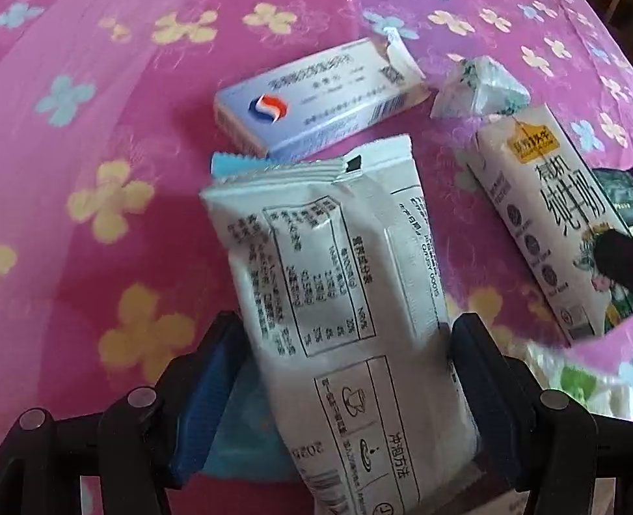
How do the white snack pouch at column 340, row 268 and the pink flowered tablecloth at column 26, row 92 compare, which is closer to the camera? The white snack pouch.
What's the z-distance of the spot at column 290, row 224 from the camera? 10.5 cm.
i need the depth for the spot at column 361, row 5 27.3 cm.
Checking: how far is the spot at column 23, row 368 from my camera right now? 12.2 cm.
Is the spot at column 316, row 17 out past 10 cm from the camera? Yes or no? Yes.
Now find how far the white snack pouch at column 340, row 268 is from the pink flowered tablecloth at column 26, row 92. 21.5 cm.
